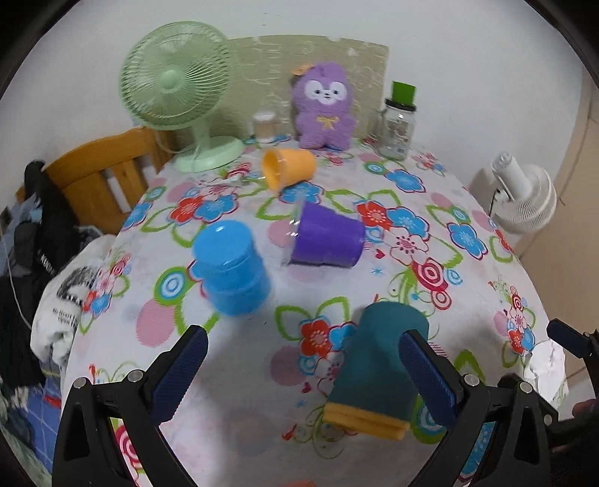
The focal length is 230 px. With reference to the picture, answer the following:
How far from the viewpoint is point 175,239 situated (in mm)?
298

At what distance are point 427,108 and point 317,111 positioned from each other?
13.93 inches

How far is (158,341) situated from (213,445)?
123 mm

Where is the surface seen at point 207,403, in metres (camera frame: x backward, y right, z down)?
(-0.167, -0.084, 0.128)

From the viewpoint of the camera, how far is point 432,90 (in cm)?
43.8

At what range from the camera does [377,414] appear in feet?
0.388

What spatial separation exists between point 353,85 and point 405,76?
6.03 inches

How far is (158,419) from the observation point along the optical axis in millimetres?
54

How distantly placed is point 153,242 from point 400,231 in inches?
14.46

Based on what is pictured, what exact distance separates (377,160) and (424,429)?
1.637 ft

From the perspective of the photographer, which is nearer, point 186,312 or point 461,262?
point 186,312

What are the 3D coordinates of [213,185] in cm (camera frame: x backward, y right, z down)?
(-38.9, -16.3, -13.9)

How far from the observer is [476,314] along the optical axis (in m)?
0.221

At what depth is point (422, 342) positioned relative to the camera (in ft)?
0.308

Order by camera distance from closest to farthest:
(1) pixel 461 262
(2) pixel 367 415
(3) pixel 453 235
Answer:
(2) pixel 367 415, (1) pixel 461 262, (3) pixel 453 235

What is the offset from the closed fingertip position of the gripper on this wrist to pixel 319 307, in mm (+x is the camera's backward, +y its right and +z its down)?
(-105, 19, 13)

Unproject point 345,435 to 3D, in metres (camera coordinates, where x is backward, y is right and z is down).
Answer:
(-0.152, 0.038, 0.148)

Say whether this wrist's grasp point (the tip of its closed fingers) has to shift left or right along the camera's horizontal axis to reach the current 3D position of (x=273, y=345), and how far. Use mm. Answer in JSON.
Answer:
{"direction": "left", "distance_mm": 27}

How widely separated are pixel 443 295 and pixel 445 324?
0.130ft

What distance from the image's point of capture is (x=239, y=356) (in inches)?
7.85

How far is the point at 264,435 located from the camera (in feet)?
0.499

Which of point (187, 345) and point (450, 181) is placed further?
point (450, 181)

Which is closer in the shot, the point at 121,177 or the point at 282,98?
the point at 282,98

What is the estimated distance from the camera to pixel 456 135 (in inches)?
21.20

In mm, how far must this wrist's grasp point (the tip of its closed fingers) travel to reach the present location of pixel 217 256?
89

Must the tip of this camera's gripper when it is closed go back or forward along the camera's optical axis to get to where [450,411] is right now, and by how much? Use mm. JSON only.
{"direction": "back", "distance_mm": 75}

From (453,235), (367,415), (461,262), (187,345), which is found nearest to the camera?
(187,345)
